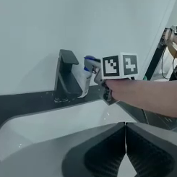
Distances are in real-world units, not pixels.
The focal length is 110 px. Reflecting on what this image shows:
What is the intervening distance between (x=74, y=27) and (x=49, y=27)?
8.8 centimetres

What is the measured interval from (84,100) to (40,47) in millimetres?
252

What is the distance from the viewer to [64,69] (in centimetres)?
35.0

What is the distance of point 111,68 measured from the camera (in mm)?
259

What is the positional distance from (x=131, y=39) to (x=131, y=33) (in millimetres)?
37

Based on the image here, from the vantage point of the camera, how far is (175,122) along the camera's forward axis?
0.398m

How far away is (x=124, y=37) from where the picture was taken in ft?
1.605

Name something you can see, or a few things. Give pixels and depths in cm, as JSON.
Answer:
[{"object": "faucet", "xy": [66, 77], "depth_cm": 33.5}]

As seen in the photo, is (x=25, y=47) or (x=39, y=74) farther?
(x=39, y=74)

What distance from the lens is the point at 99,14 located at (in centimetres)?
36.8

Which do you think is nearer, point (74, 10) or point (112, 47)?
point (74, 10)

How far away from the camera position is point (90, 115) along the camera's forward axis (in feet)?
1.524

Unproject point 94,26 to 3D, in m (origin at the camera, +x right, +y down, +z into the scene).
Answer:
(0.011, -0.240, 0.390)

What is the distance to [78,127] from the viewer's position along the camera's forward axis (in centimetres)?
44.1

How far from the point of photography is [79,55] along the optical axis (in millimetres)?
441

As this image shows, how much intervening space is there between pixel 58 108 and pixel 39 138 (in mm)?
123

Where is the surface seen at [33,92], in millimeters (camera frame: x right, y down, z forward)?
(-216, 20, 435)

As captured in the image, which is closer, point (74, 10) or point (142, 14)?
point (74, 10)
